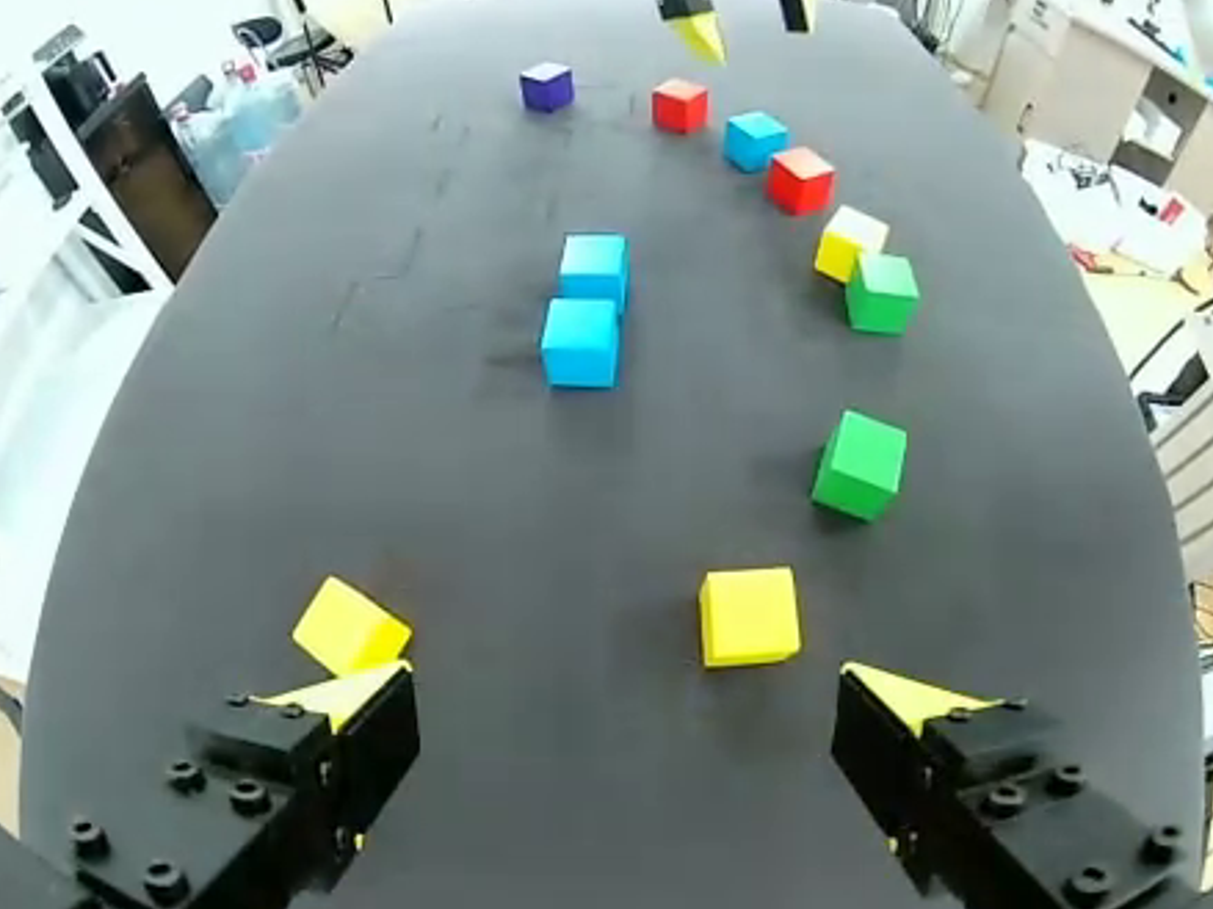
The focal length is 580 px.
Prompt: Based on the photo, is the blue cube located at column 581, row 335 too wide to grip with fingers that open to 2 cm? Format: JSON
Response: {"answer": true}

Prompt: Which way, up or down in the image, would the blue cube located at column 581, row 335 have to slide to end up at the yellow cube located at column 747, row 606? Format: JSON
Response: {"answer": "down"}

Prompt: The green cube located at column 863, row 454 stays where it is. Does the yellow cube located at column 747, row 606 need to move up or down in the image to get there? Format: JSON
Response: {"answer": "up"}

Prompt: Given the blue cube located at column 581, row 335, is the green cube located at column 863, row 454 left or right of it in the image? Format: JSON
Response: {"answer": "right"}

